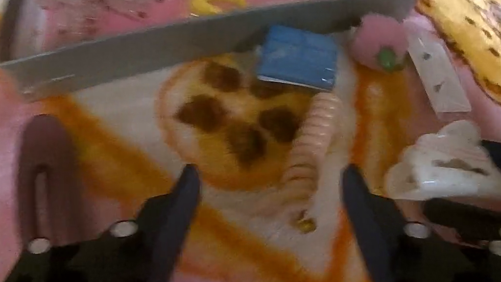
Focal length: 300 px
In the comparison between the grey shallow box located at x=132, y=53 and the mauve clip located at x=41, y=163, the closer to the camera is the mauve clip.
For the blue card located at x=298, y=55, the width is 0.044 m.
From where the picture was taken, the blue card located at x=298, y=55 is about 0.165 m away.
